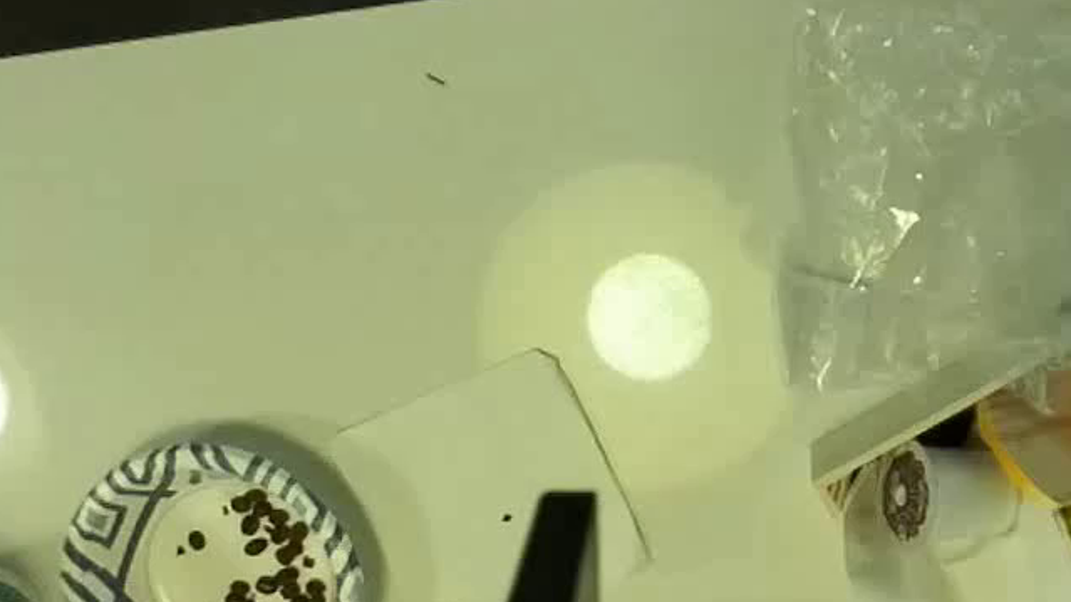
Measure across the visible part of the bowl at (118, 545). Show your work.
Actual span ≈ 14.6 cm
Edges: (64, 590), (355, 545)
Apparent span = √((355 − 64)² + (590 − 545)²) = 294 px
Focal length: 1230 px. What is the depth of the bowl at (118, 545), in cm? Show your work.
Depth = focal length × actual span ÷ apparent span = 1230 × 14.6 ÷ 294 = 61.1 cm
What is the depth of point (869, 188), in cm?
55.2
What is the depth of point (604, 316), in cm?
58.3
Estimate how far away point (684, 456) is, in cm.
59.8
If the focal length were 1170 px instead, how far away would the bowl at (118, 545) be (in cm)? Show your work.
Depth = focal length × actual span ÷ apparent span = 1170 × 14.6 ÷ 294 = 58.1 cm
